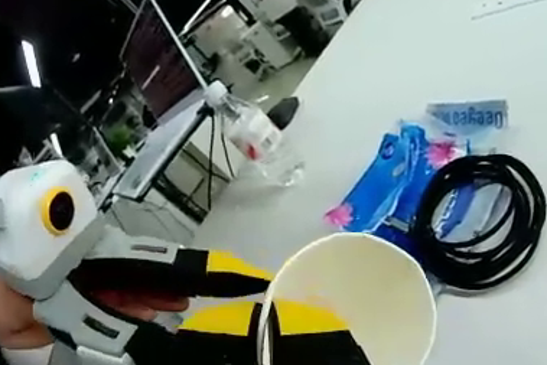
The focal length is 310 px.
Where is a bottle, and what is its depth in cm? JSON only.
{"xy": [251, 132], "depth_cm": 39.3}
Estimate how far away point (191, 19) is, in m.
4.618
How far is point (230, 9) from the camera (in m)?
4.416
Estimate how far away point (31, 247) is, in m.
0.124
